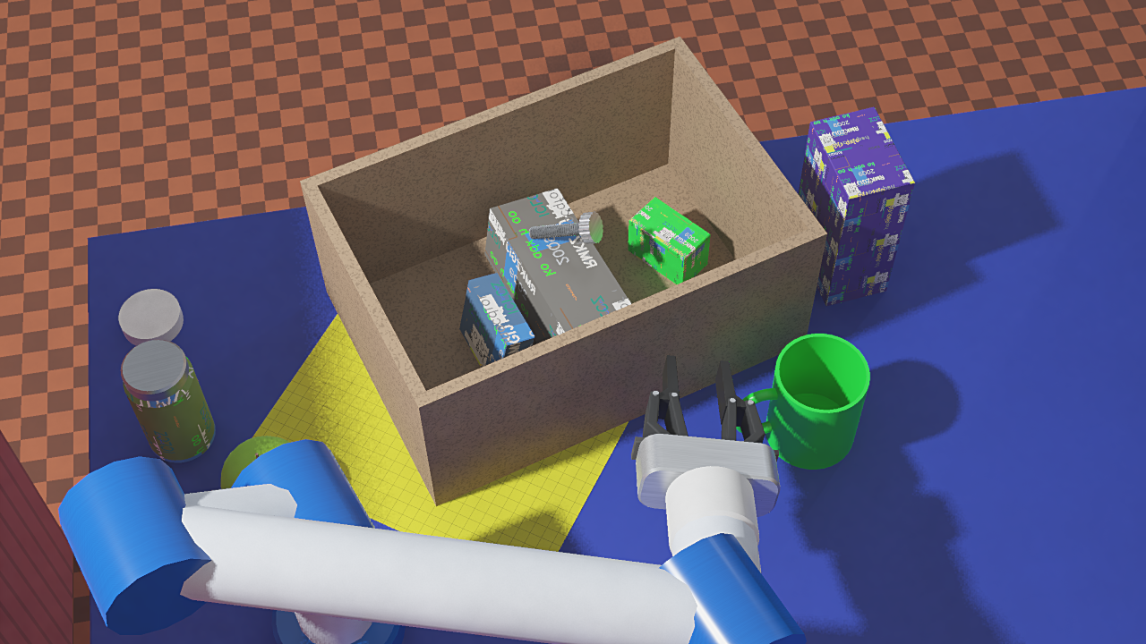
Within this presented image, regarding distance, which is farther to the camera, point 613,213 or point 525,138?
point 613,213

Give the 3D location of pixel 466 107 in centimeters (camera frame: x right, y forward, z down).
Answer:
(-16.9, 253.5, -34.1)

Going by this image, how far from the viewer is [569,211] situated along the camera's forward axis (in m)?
1.50

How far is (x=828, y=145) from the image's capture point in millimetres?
1420

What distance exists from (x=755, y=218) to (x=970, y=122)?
0.33 m

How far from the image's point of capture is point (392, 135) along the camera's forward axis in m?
2.50

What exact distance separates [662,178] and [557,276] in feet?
0.71

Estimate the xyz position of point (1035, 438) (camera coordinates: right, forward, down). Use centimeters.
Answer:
(41.8, 144.1, 10.6)

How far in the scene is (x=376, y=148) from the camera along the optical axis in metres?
2.49

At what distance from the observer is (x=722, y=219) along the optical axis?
1.54 metres

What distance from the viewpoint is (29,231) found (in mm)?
2406

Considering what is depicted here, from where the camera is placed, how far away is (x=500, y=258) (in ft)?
4.95

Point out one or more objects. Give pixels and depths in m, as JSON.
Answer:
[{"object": "bolt", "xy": [583, 229], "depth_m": 1.433}, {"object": "box", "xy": [668, 241], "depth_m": 1.503}]

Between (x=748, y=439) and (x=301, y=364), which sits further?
(x=301, y=364)

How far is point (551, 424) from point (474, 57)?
131.9 centimetres

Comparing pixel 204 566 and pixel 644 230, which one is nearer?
pixel 204 566

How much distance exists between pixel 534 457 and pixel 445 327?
16.9 cm

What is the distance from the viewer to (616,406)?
142.2cm
